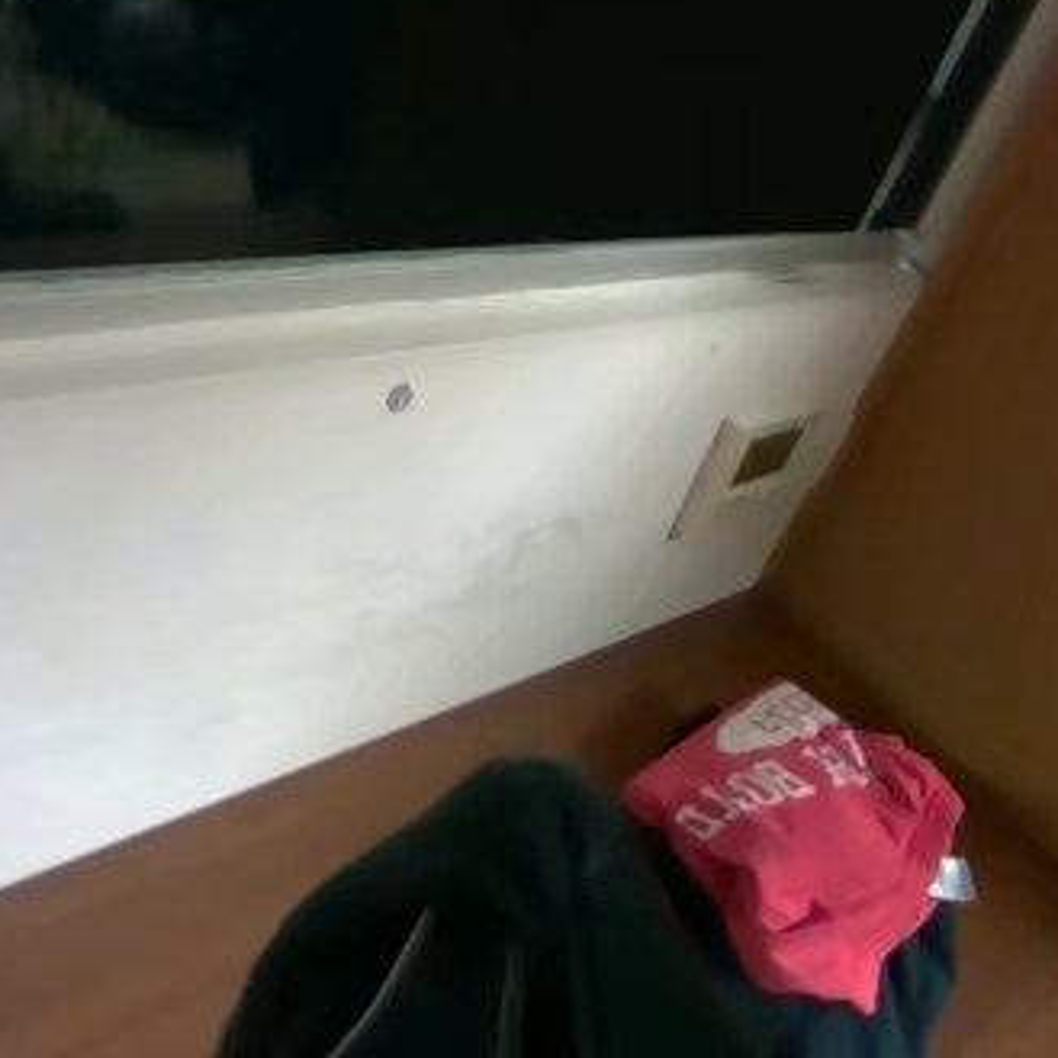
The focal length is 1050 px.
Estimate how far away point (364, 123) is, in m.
0.531
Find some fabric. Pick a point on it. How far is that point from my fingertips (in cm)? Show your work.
Where the fingertips would meet: at (548, 850), depth ≈ 9.5 cm
Fabric: at (802, 811), depth ≈ 70.4 cm
Ahead = object depth − fingertip depth = 70.4 − 9.5 = 60.9 cm
Right of the fingertips ≈ 16.5 cm
Down from the fingertips ≈ 19.0 cm
Total distance = √(ahead² + right² + down²) = √(60.9² + 16.5² + 19.0²) = 65.9 cm
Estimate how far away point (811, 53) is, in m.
0.714
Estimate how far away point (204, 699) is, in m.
0.636
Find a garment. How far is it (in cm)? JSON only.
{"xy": [487, 943], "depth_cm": 6.7}
